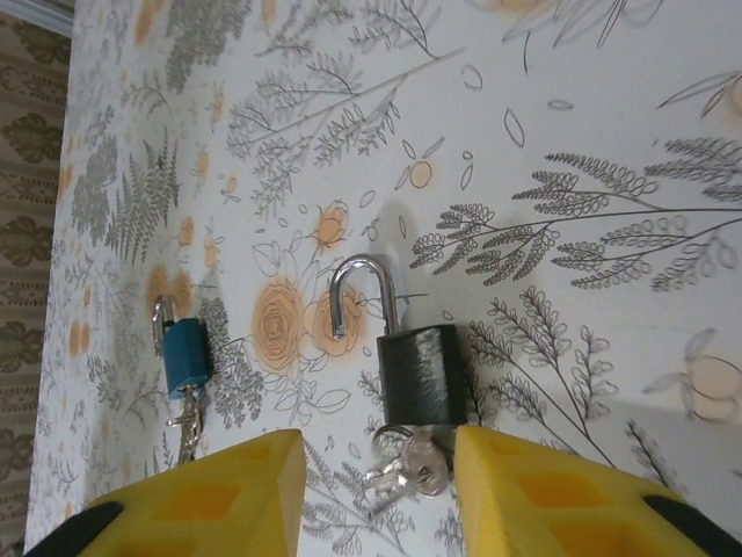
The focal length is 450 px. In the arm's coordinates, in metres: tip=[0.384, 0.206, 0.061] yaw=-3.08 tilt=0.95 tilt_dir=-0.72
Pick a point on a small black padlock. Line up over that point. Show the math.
Small black padlock: pixel (421, 362)
Going straight down, the gripper lands at: (500, 423)
Error right in the image ≈ -0.016 m
Error up in the image ≈ 0.017 m
Image right, in the arm's axes = (cos(yaw), sin(yaw)) = (cos(-3.08), sin(-3.08)) = (-0.998, -0.062)
Image up, in the arm's axes = (-sin(yaw), cos(yaw)) = (0.062, -0.998)
Move = error right × image right + error up × image up = -0.016 × (-0.998, -0.062) + 0.017 × (0.062, -0.998) = (0.017, -0.016) m
New position = tip + move = (0.384, 0.206) + (0.017, -0.016) = (0.401, 0.190) m
Length of the move = √(0.017² + (-0.016)²) = 0.023 m
Lined up before moving (within 0.02 m)? 0.023 ≥ 0.02, so no
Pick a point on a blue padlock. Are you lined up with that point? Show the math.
Blue padlock: pixel (179, 339)
Going straight down, the gripper lands at: (500, 423)
Error right in the image ≈ -0.182 m
Error up in the image ≈ 0.030 m
Image right, in the arm's axes = (cos(yaw), sin(yaw)) = (cos(-3.08), sin(-3.08)) = (-0.998, -0.062)
Image up, in the arm's axes = (-sin(yaw), cos(yaw)) = (0.062, -0.998)
Move = error right × image right + error up × image up = -0.182 × (-0.998, -0.062) + 0.030 × (0.062, -0.998) = (0.183, -0.019) m
New position = tip + move = (0.384, 0.206) + (0.183, -0.019) = (0.567, 0.187) m
Length of the move = √(0.183² + (-0.019)²) = 0.184 m
Lined up (within 0.02 m)? 0.184 ≥ 0.02, so no
